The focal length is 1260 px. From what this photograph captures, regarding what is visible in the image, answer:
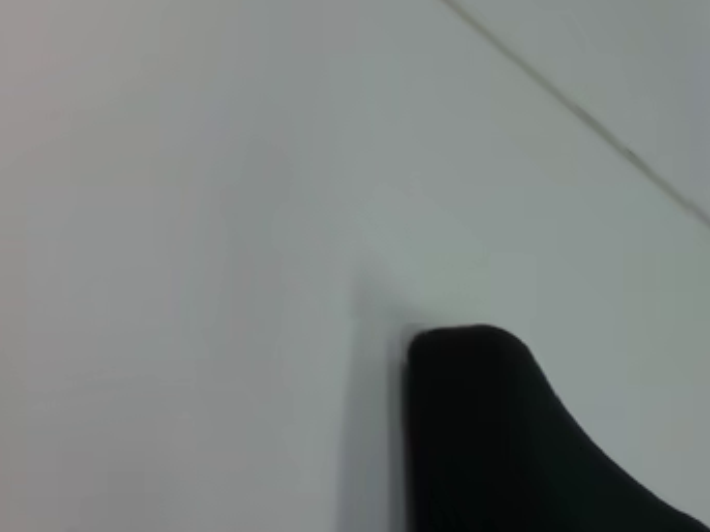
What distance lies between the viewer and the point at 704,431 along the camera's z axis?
37.7cm

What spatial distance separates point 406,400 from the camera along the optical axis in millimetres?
267

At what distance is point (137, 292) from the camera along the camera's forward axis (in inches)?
8.60

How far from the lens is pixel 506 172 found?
339 mm

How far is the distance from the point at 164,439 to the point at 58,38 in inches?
2.90

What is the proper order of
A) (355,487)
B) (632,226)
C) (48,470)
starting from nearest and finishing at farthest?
1. (48,470)
2. (355,487)
3. (632,226)

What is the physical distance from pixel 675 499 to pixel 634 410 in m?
0.027

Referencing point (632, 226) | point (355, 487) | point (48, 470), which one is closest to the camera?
point (48, 470)

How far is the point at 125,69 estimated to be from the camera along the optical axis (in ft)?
0.777

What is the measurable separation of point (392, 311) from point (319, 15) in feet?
0.240

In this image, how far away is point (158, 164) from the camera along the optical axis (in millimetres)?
235

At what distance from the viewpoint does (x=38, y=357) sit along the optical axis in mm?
198

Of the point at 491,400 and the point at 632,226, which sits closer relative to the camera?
the point at 491,400

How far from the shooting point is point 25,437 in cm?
19.1

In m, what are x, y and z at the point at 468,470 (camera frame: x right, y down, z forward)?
(0.023, 0.041, 0.253)

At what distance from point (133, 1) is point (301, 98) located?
0.046m

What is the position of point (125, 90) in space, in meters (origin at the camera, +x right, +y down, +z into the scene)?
(-0.042, -0.032, 0.235)

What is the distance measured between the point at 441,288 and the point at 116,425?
10.8 cm

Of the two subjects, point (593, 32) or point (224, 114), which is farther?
point (593, 32)

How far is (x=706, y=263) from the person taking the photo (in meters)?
0.427

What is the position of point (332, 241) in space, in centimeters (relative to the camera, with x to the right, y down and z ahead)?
(-0.5, -0.5, 26.7)

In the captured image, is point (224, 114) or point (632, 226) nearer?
point (224, 114)

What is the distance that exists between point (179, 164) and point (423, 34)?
0.113 meters
